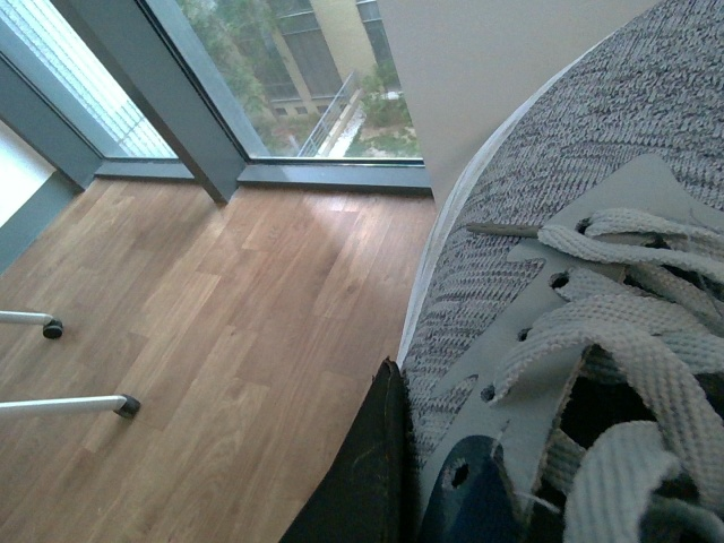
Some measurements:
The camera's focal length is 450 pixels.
- excess range of the floor at (x=227, y=341) relative to the grey sneaker at (x=588, y=226): 38.4 inches
- camera-nearest of the point at (x=238, y=240) and the point at (x=529, y=462): the point at (x=529, y=462)
- depth difference (the point at (x=261, y=269) farther than the point at (x=565, y=399)): 43.5 inches
- the point at (x=48, y=475) camera range: 39.3 inches
- camera range to the point at (x=475, y=378): 3.1 inches
- range the floor at (x=227, y=341) to the point at (x=48, y=475): 19.2 inches
